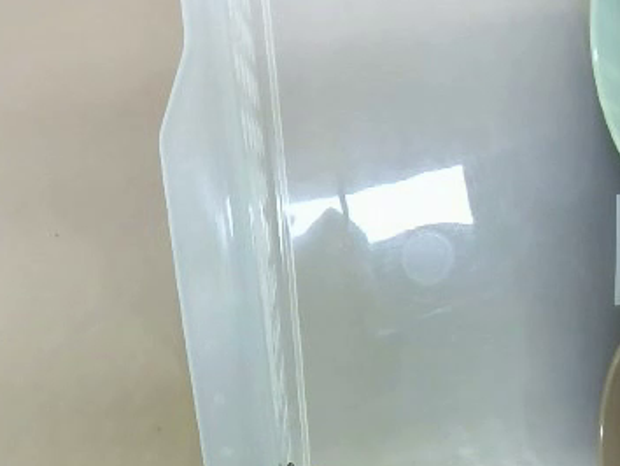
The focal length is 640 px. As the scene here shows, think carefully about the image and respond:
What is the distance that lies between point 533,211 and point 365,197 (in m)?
0.06

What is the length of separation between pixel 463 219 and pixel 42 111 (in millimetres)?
142

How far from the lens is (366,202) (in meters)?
0.19

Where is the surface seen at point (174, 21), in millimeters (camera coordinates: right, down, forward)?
(-42, -69, 195)

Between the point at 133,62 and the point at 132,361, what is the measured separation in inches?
4.01

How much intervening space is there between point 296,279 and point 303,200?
0.02 metres

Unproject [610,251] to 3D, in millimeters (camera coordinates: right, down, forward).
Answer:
(101, 4, 198)

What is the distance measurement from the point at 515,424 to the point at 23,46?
21.2 cm

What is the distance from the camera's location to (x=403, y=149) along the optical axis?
7.53 inches

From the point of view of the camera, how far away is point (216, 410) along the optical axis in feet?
0.33

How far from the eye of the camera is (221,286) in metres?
0.10

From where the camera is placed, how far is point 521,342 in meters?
0.20

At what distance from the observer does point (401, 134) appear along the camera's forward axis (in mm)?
191

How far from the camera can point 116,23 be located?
195 mm

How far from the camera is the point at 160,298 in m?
0.21

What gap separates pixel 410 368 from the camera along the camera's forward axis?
19.9cm

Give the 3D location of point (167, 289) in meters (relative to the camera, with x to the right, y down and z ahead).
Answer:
(-0.047, 0.019, 0.207)

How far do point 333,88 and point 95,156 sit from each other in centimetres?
8.1
